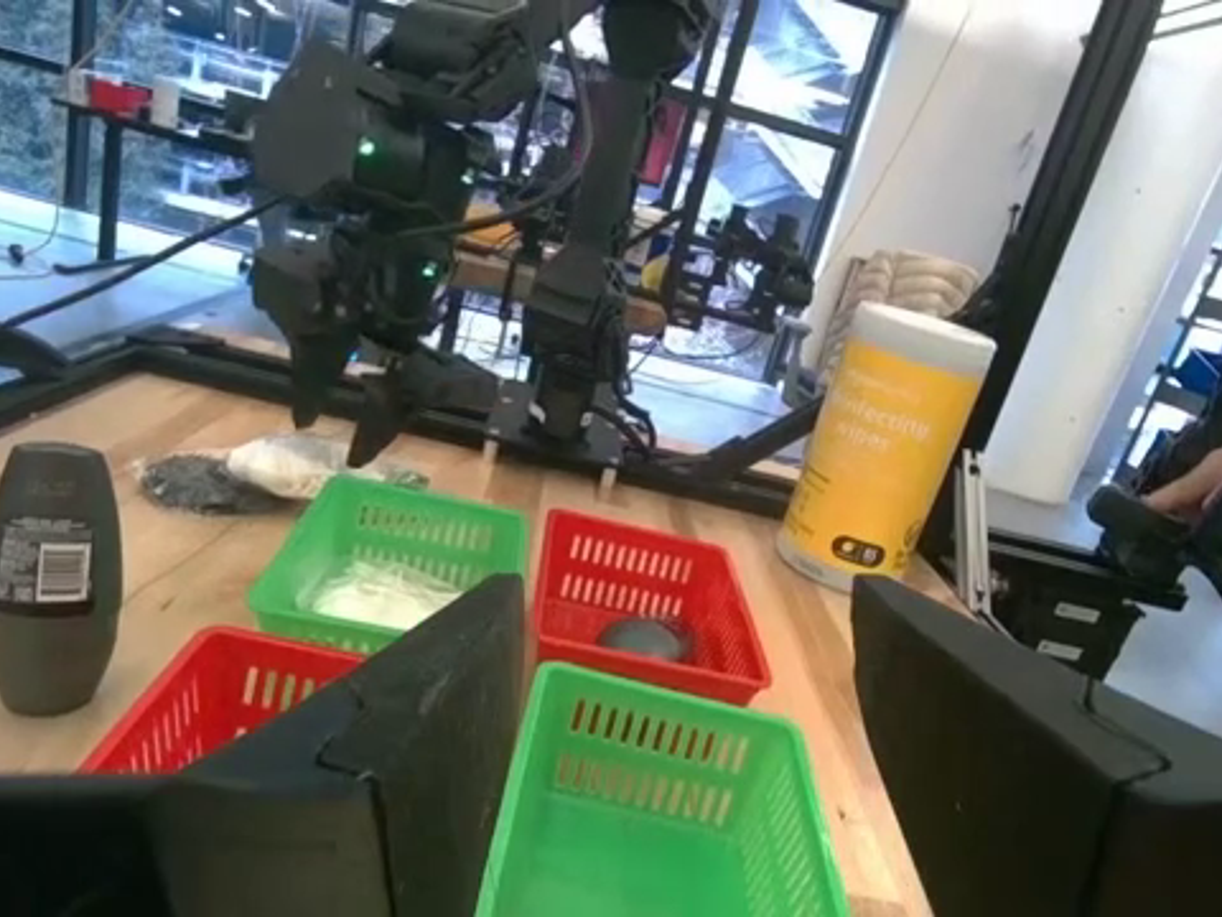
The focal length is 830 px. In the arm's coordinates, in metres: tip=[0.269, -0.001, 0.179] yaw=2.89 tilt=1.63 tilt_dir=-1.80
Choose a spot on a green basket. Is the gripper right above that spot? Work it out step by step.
Green basket: at (658, 824)
Where the gripper would land: below the picture
Error right in the picture: about 0.050 m
Error up in the picture: about 0.195 m
Picture right, in the arm's axes = (cos(yaw), sin(yaw)) = (cos(2.89), sin(2.89)) = (-0.969, 0.249)
Picture up, in the arm's axes = (-sin(yaw), cos(yaw)) = (-0.249, -0.969)
Move = error right * picture right + error up * picture up = 0.050 * (-0.969, 0.249) + 0.195 * (-0.249, -0.969) = (-0.097, -0.177) m
Target = tip + move = (0.269, -0.001) + (-0.097, -0.177) = (0.172, -0.178) m
Distance to move = sqrt((-0.097)^2 + (-0.177)^2) = 0.202 m
Lined up (within 0.02 m)? 0.202 >= 0.02, so no
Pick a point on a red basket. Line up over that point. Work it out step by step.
Red basket: at (240, 676)
Where the gripper would land: below the picture
Error right in the picture: about -0.124 m
Error up in the picture: about 0.174 m
Picture right, in the arm's axes = (cos(yaw), sin(yaw)) = (cos(2.89), sin(2.89)) = (-0.969, 0.249)
Picture up, in the arm's axes = (-sin(yaw), cos(yaw)) = (-0.249, -0.969)
Move = error right * picture right + error up * picture up = -0.124 * (-0.969, 0.249) + 0.174 * (-0.249, -0.969) = (0.077, -0.199) m
Target = tip + move = (0.269, -0.001) + (0.077, -0.199) = (0.346, -0.200) m
Distance to move = sqrt(0.077^2 + (-0.199)^2) = 0.213 m
Lined up to begin with (within 0.02 m)? 0.213 >= 0.02, so no
